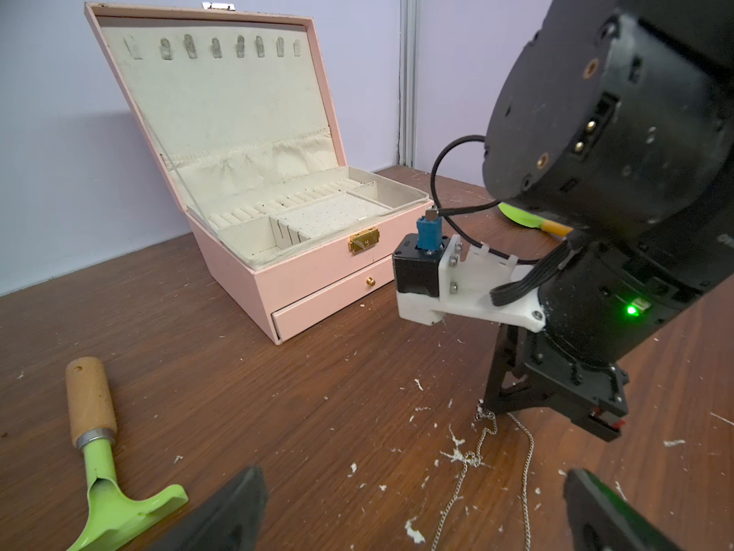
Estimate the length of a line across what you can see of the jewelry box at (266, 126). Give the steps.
Actual size ≈ 25.0 cm
Opposite edges: (167, 183), (329, 90)
Size in pixels = √((329 - 167)² + (183 - 90)²) = 187 px
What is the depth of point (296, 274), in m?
0.301
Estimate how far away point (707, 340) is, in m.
0.331
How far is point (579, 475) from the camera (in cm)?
8.8
